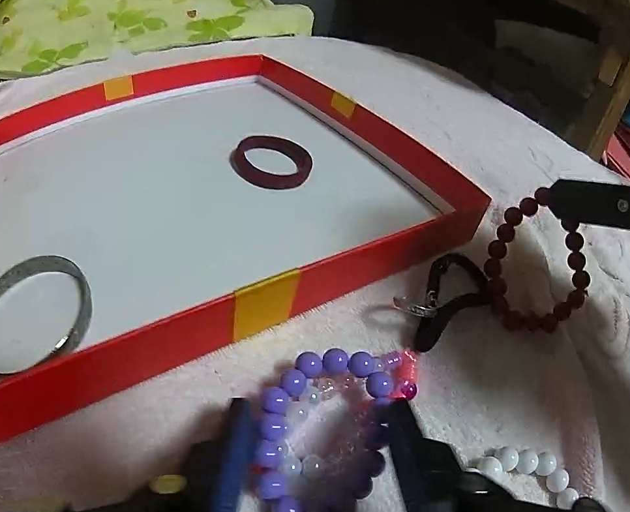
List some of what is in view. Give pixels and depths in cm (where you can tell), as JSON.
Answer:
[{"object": "metal ring", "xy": [420, 308]}, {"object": "white bead bracelet", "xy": [531, 466]}, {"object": "dark red bead bracelet", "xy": [531, 267]}, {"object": "purple bead bracelet", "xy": [280, 446]}, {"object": "white floor", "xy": [327, 222], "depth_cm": 20.6}, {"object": "silver bangle", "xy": [32, 316]}]

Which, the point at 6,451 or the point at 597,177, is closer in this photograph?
the point at 6,451

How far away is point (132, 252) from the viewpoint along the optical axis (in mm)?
173

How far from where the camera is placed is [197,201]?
0.674 ft

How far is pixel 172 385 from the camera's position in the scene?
0.433 ft

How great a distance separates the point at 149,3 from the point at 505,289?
0.730 metres

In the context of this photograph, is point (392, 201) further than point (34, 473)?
Yes

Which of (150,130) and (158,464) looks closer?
(158,464)

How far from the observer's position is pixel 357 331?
16.0 centimetres

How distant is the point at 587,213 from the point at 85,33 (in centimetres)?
70.1

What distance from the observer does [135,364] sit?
120 mm

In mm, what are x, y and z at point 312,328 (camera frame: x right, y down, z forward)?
(-1, 29, 158)

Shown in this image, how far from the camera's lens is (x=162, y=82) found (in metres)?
0.307

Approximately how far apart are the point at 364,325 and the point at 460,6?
0.925 metres

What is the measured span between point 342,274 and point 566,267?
15.9 centimetres

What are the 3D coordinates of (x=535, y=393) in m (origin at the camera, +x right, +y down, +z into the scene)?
(0.095, 0.056, 0.146)

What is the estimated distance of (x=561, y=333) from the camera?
6.80 inches

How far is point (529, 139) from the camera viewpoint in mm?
391
